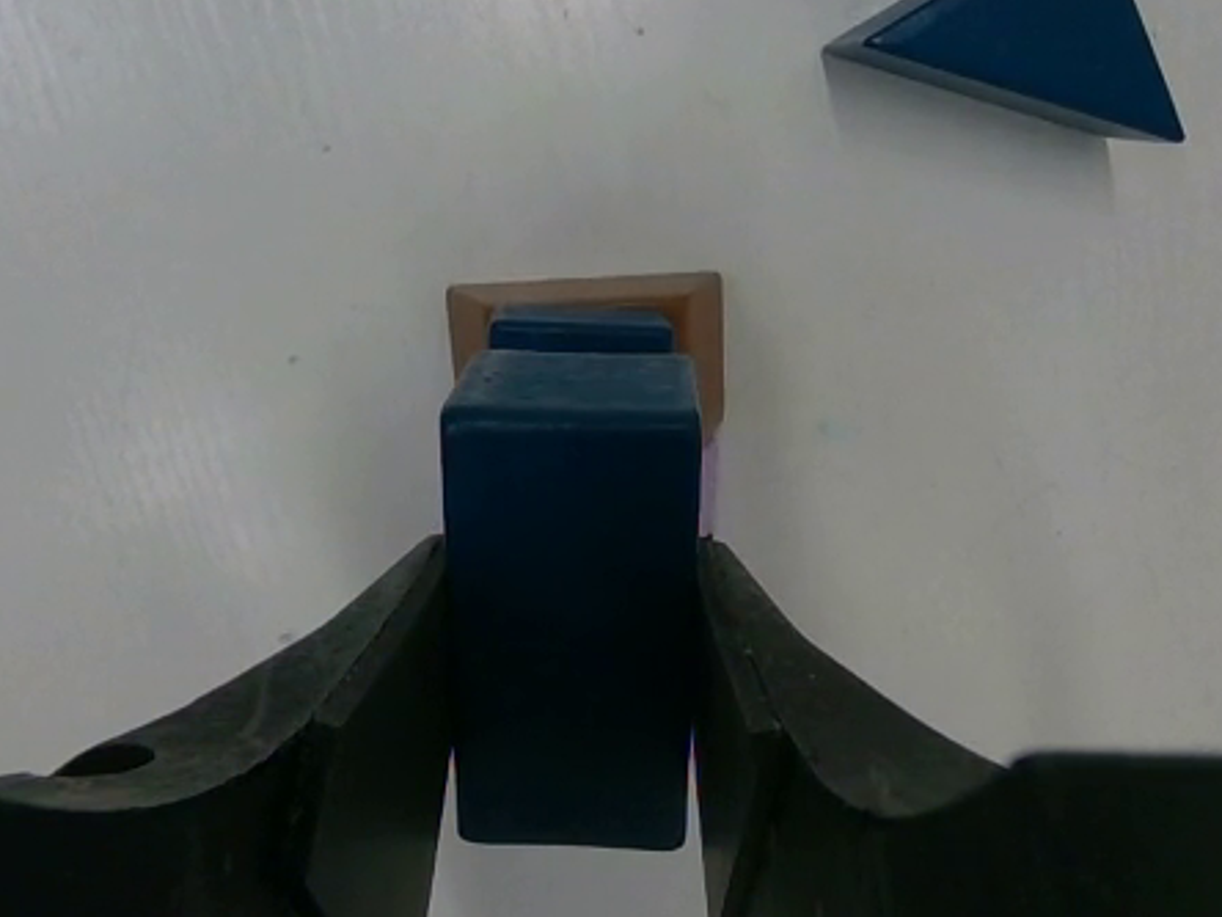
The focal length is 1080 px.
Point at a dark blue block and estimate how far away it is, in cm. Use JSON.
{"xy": [571, 447], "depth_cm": 12.3}
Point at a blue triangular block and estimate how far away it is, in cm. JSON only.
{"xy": [1036, 31], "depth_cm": 16.8}
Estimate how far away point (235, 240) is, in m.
0.201
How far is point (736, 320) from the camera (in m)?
0.210
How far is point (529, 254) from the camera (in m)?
0.205
